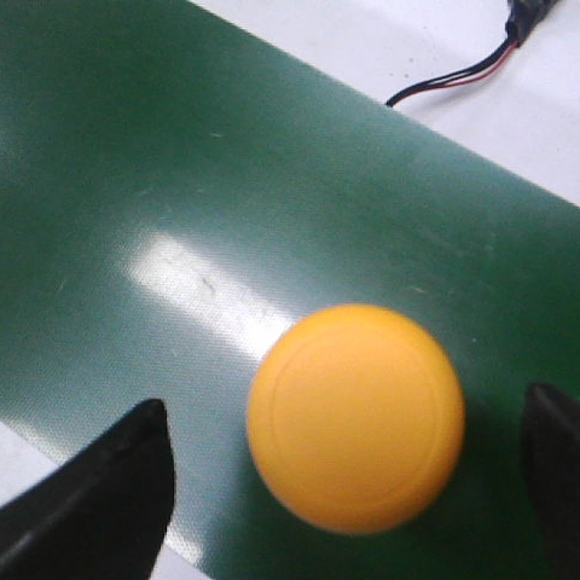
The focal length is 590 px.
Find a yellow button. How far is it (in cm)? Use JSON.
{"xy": [357, 407], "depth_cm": 11.2}
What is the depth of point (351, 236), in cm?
18.7
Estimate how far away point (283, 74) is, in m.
0.20
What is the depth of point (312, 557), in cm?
16.6
